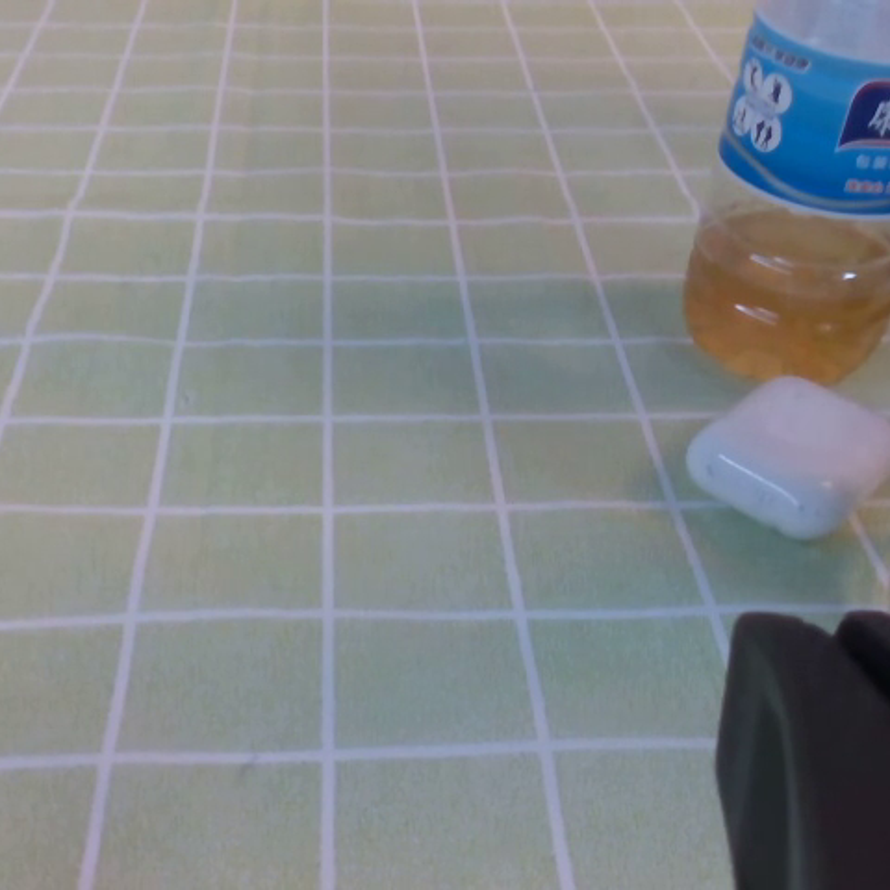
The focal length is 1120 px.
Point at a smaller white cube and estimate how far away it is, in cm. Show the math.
Pixel: (798, 453)
Endpoints: (725, 415), (867, 496)
Apparent size = √((867 − 725)² + (496 − 415)²) = 163 px
True size ≈ 4.2 cm
Depth = focal length × true size / apparent size = 1120 × 4.2 / 163 = 28.9 cm
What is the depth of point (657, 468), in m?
0.325
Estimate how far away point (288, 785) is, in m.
0.244
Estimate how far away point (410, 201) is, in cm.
44.1
